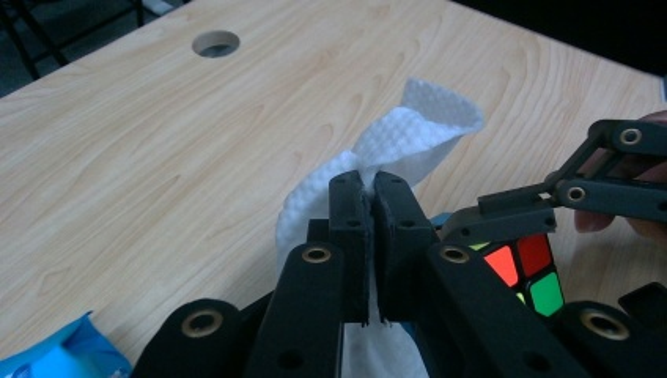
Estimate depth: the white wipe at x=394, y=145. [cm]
12.9
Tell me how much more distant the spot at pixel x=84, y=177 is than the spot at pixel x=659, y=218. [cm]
15.6
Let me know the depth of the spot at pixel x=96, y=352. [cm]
17.3
